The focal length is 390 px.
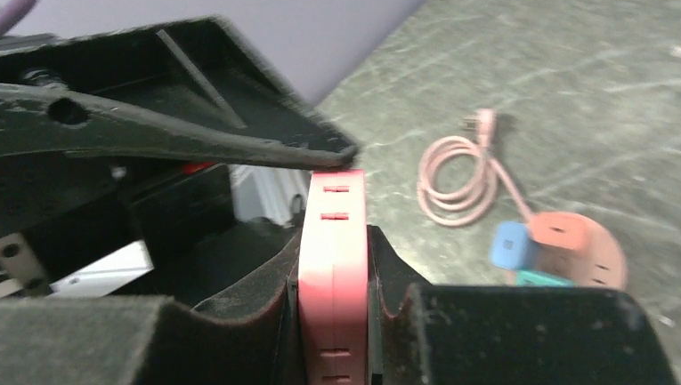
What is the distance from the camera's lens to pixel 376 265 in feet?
0.329

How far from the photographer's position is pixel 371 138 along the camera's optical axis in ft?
1.889

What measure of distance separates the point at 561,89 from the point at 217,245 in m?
0.409

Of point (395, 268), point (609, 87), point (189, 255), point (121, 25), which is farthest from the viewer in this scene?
point (121, 25)

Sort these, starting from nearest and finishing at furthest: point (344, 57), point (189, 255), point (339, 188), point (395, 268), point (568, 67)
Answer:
1. point (395, 268)
2. point (339, 188)
3. point (189, 255)
4. point (568, 67)
5. point (344, 57)

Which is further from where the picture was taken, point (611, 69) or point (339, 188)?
point (611, 69)

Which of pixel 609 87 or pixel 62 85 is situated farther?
pixel 609 87

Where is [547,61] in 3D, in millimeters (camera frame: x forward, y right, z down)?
(440, 244, -155)

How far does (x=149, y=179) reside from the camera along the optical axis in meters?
0.169

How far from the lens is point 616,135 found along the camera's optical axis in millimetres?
372

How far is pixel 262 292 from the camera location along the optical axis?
83mm

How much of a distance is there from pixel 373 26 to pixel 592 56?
328 millimetres

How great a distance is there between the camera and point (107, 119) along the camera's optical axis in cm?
10.8

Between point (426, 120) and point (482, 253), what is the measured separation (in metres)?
0.198

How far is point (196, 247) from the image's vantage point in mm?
195

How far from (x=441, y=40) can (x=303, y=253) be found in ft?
1.758

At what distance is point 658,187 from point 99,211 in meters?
0.431

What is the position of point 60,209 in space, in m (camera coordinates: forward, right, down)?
(0.142, -0.100, 0.006)

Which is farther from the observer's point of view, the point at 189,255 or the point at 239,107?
the point at 189,255

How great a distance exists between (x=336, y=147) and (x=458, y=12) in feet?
1.707

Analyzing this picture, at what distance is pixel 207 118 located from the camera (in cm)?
12.4

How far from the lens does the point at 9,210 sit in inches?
5.16

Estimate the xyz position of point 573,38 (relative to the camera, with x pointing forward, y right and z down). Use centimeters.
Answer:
(42.9, 27.1, -17.9)
